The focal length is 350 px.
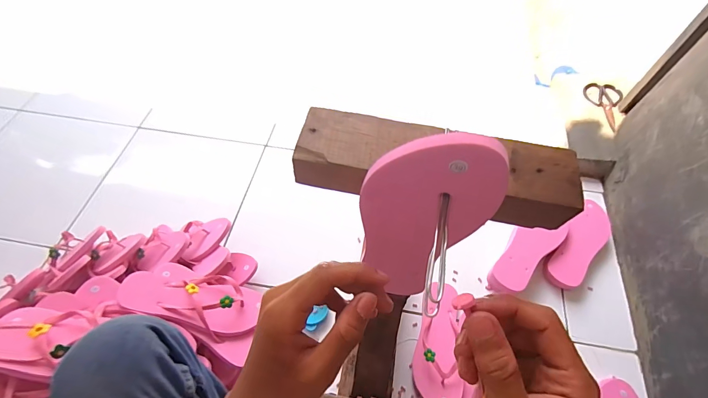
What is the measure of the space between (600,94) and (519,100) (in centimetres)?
22.0

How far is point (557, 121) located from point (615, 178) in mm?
245

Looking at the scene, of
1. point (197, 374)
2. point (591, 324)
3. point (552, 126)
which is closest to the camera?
point (197, 374)

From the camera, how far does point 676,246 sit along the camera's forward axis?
667mm

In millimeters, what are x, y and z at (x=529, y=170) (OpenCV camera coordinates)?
(132, -21, 260)

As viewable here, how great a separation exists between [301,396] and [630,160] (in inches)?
37.46

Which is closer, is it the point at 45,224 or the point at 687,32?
the point at 687,32

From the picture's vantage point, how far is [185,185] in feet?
4.038

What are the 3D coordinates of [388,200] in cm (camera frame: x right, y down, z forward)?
(2.7, 0.1, 26.9)

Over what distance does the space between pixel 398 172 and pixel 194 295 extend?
511mm

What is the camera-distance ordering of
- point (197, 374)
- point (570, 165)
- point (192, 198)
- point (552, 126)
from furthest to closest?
1. point (192, 198)
2. point (552, 126)
3. point (197, 374)
4. point (570, 165)

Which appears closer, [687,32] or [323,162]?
[323,162]

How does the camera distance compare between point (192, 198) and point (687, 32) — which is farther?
point (192, 198)

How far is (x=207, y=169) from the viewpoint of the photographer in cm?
129.1

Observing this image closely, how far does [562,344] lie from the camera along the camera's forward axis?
0.193 metres

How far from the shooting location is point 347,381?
2.063ft

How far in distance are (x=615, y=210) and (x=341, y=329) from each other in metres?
0.908

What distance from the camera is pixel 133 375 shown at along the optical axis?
1.086 feet

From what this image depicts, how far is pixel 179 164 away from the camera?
46.79 inches

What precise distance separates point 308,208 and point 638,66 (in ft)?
4.172

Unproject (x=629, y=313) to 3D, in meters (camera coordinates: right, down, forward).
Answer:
(0.591, 0.246, 0.741)

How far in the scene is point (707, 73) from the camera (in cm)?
65.6

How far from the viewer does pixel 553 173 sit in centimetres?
25.8
